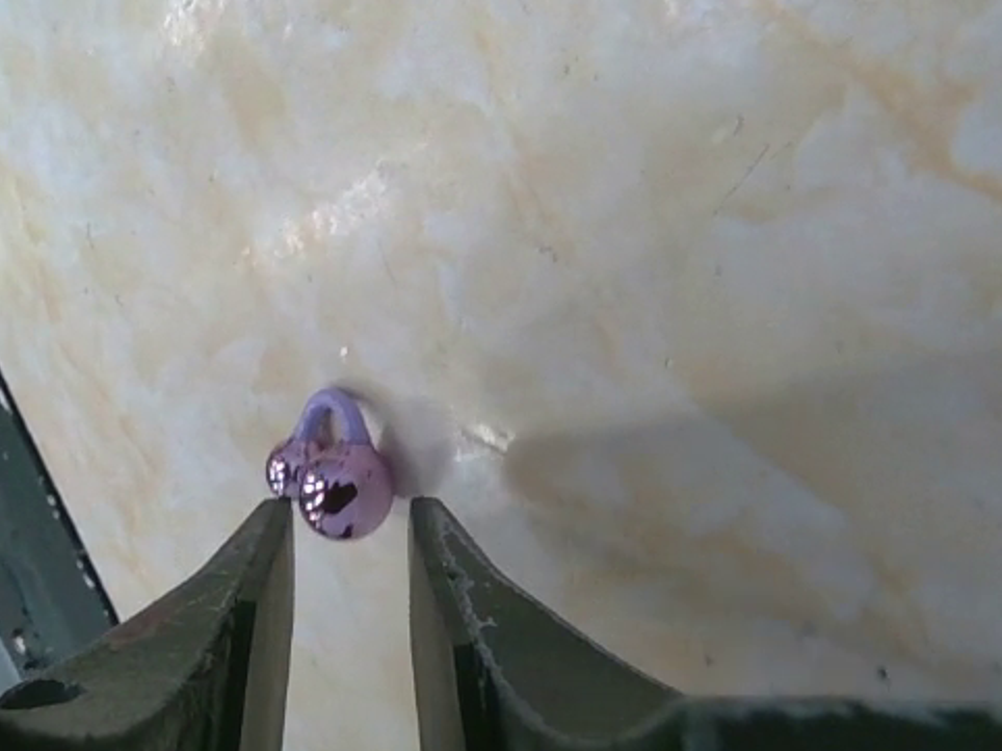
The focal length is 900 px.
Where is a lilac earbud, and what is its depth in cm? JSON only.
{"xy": [333, 475], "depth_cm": 16.2}
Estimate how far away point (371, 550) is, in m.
0.185
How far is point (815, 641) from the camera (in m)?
0.121
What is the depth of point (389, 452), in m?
0.169
